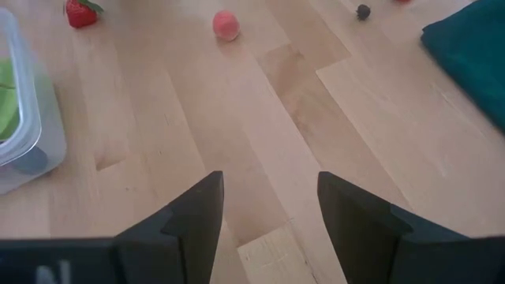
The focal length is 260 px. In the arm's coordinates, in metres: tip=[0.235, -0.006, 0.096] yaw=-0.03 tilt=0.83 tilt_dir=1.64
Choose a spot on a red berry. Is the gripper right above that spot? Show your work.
Red berry: at (84, 12)
Going straight down, the gripper lands at: (280, 225)
Offset right in the picture ≈ -0.227 m
Offset up in the picture ≈ 0.250 m
Picture right, in the arm's axes = (cos(yaw), sin(yaw)) = (cos(-0.03), sin(-0.03)) = (1.000, -0.030)
Picture up, in the arm's axes = (-sin(yaw), cos(yaw)) = (0.030, 1.000)
Move = offset right × picture right + offset up × picture up = -0.227 × (1.000, -0.030) + 0.250 × (0.030, 1.000) = (-0.220, 0.257) m
New position = tip + move = (0.235, -0.006) + (-0.220, 0.257) = (0.015, 0.251) m
Distance to move = √((-0.220)² + 0.257²) = 0.338 m
Lined up (within 0.02 m)? 0.338 ≥ 0.02, so no
